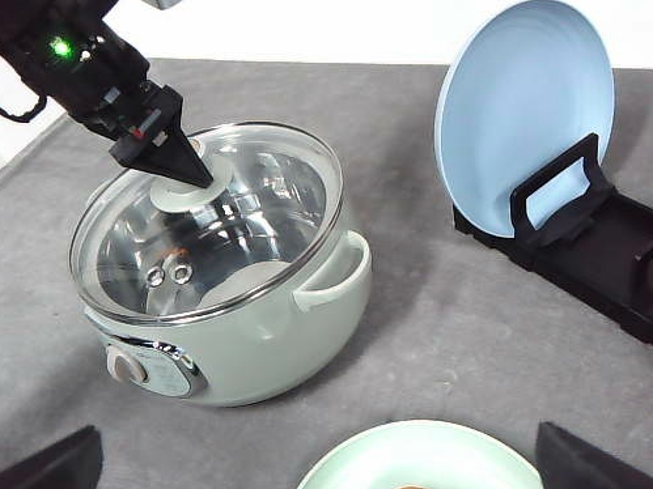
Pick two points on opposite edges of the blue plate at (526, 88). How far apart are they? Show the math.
True span ≈ 19.0 cm
Edges: (443, 178), (600, 41)
Span in pixels = sqrt((600 - 443)^2 + (178 - 41)^2) = 208 px
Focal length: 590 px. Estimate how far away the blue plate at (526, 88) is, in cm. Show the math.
Depth = focal length * true span / span in pixels = 590 * 19.0 / 208 = 53.9 cm
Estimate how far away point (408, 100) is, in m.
0.778
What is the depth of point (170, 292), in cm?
57.0
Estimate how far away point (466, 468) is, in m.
0.433
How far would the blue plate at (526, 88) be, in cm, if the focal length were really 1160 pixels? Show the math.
Depth = focal length * true span / span in pixels = 1160 * 19.0 / 208 = 106.0 cm
